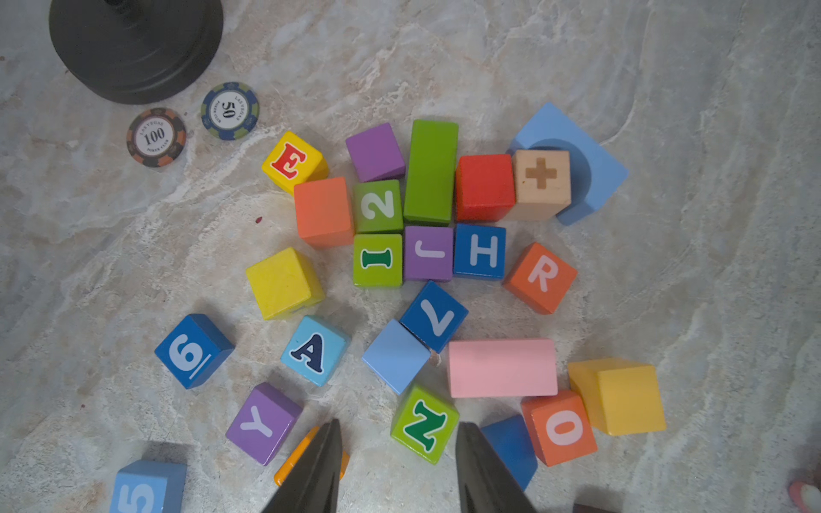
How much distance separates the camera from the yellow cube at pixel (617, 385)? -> 15.0 cm
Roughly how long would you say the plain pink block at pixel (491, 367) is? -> 6.1 cm
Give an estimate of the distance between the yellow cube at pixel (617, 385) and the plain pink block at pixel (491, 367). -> 6.3 cm
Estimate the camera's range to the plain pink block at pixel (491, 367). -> 16.6 cm
